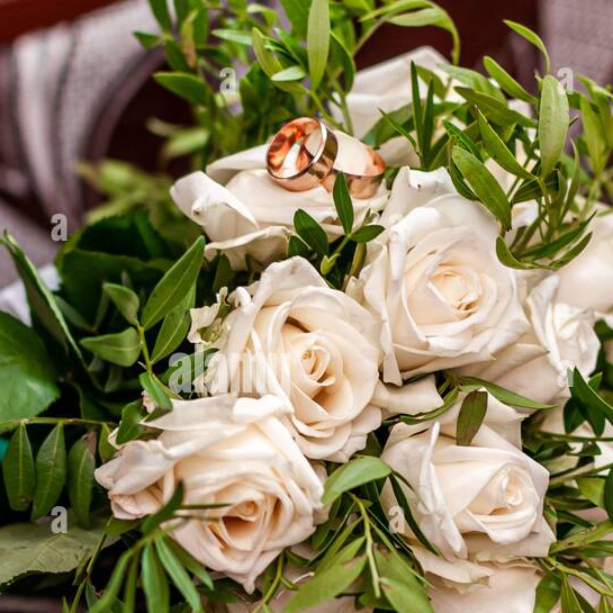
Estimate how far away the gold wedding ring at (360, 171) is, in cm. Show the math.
Endpoints: (352, 136), (352, 197)
Physical size: about 2.3 cm
Size in pixels = 197 - 136 = 61 px
Focal length: about 1300 px
Depth = focal length * physical size / size in pixels = 1300 * 2.3 / 61 = 49.0 cm
